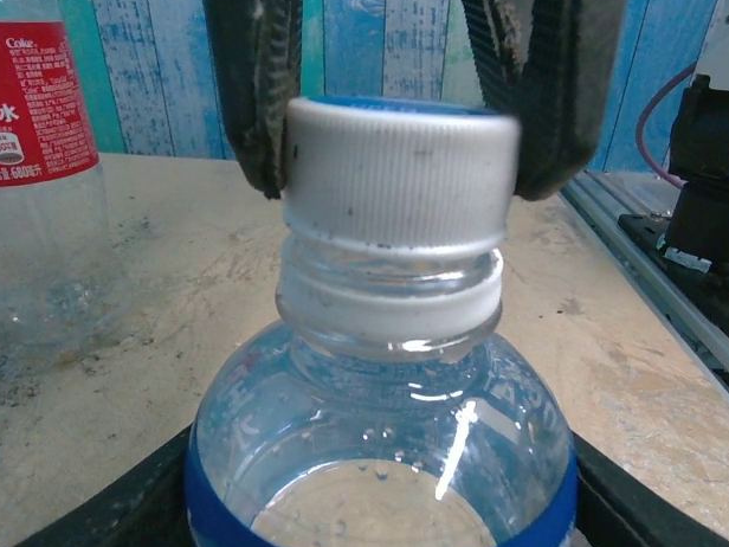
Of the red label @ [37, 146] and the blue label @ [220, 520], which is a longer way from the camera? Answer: The red label, by depth.
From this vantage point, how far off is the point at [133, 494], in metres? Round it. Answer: 0.06 metres.
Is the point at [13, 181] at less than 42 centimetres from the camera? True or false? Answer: True.
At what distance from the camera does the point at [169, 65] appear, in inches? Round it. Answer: Close to 26 inches.
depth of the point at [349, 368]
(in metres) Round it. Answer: Close to 0.07 metres.
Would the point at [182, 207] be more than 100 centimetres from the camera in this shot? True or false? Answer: False.
